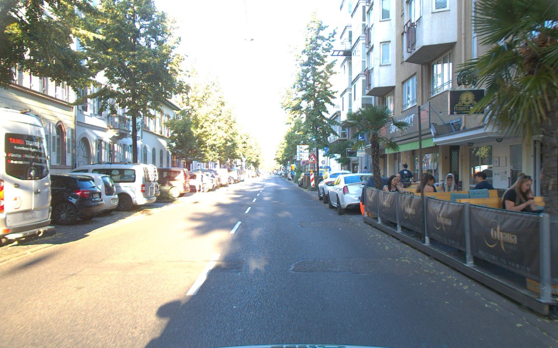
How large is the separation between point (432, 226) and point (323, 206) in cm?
1304

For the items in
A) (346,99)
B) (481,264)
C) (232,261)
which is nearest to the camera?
(481,264)

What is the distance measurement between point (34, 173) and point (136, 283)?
3.81 metres

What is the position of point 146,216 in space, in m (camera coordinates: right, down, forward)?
(-5.11, 1.61, 17.50)

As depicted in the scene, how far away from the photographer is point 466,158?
18.5 meters

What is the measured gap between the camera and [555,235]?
5052mm

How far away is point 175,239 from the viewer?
1078 centimetres

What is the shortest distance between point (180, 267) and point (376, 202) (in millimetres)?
7190

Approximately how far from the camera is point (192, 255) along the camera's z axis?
28.5 ft

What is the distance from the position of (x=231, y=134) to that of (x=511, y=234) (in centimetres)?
4714

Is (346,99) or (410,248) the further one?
(346,99)

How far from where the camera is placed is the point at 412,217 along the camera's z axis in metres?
9.67

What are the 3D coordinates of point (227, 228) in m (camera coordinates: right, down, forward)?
(-1.53, 1.51, 12.85)

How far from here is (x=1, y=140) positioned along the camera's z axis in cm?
813

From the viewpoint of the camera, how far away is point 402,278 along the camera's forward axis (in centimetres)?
688

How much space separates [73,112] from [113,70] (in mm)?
4946

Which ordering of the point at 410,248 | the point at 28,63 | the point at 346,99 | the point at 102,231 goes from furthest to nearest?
the point at 346,99
the point at 28,63
the point at 102,231
the point at 410,248

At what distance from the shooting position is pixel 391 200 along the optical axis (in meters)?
11.3

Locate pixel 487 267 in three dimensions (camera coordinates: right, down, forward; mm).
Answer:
(2917, 1310, 6706)

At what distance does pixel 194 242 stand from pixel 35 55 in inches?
294

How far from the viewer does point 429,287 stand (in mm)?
6296

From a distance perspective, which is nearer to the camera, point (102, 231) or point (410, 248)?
point (410, 248)

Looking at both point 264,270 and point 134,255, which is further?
point 134,255
